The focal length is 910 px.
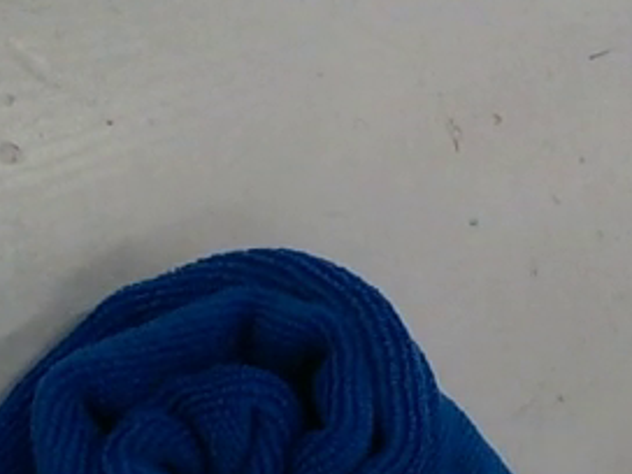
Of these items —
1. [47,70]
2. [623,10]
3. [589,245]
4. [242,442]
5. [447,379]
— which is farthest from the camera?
[623,10]

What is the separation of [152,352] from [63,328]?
0.063ft

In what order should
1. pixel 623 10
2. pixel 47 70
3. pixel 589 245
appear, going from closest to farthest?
1. pixel 47 70
2. pixel 589 245
3. pixel 623 10

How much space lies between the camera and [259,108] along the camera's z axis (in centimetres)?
17.7

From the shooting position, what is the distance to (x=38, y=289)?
5.82 inches

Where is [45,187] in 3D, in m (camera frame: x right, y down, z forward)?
(-0.042, -0.007, 0.152)

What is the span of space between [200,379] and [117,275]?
0.029 m

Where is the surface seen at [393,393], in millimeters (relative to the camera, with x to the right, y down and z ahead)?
(11, 22, 127)

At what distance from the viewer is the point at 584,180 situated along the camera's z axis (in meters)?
0.230

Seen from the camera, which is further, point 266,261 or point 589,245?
point 589,245

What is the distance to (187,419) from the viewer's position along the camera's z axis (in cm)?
13.3

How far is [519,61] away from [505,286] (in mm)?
56

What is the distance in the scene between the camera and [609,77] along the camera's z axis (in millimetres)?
244

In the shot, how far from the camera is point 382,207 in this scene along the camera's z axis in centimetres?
19.0

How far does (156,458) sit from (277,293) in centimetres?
3.0

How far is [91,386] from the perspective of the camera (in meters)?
0.135

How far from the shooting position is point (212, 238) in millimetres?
167

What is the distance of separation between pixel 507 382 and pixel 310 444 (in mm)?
89

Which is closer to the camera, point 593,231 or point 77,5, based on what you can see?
point 77,5

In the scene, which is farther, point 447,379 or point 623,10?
point 623,10

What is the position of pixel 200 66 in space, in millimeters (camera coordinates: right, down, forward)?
(-20, -30, 172)

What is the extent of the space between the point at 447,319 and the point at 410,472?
0.248 ft

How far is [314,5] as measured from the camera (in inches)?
7.45
